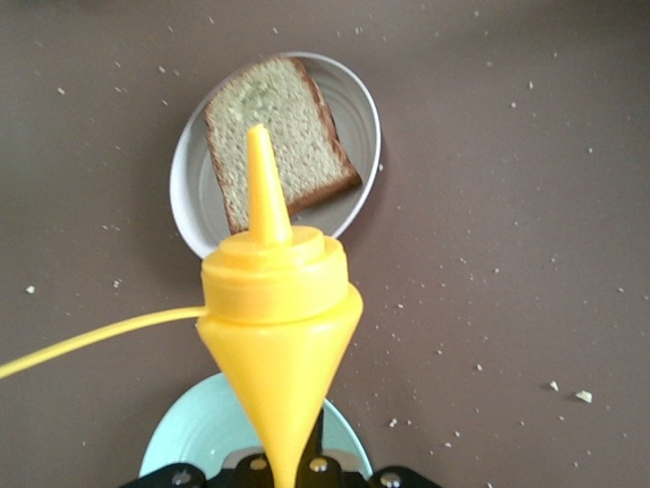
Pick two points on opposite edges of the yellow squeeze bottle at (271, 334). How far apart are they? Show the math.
True span ~ 3.8 cm
Opposite edges: (204, 315), (342, 355)
Span in the image = sqrt((342 - 204)**2 + (355 - 315)**2) = 144 px
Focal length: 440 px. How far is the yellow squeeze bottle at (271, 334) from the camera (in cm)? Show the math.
Distance = focal length * true span / span in the image = 440 * 3.8 / 144 = 11.6 cm
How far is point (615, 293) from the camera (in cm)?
27.5
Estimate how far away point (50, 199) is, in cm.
49.9
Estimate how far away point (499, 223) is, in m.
0.310
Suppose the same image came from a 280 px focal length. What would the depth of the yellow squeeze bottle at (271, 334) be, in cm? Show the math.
Distance = focal length * true span / span in the image = 280 * 3.8 / 144 = 7.4 cm
